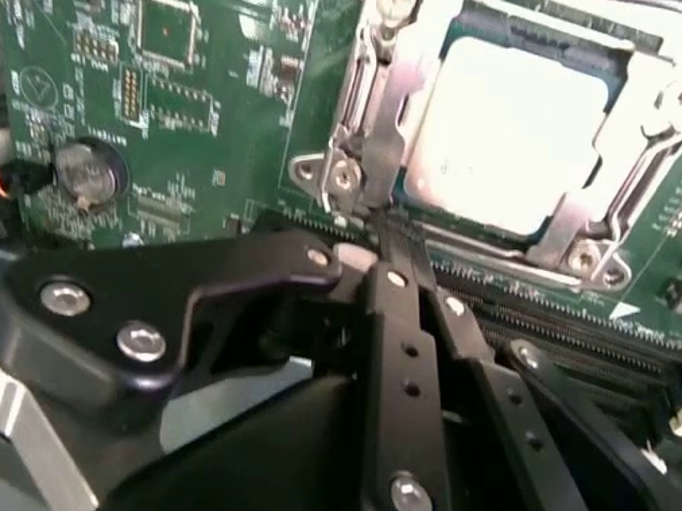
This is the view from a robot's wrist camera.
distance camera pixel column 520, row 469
7.6 centimeters
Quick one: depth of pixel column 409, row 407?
7.9 centimeters
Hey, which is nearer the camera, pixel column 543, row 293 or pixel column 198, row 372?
pixel column 198, row 372
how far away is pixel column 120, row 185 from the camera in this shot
16.8 centimeters
